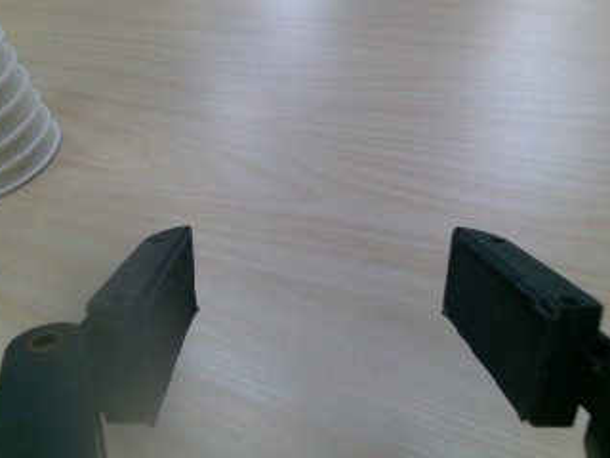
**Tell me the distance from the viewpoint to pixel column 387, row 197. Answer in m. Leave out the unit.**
0.214

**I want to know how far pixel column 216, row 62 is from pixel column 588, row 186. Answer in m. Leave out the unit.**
0.256

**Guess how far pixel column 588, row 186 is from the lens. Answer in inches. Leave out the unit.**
8.4

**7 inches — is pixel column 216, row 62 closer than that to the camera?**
No.

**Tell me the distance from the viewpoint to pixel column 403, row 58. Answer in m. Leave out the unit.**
0.302

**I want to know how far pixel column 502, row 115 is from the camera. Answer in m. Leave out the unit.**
0.253

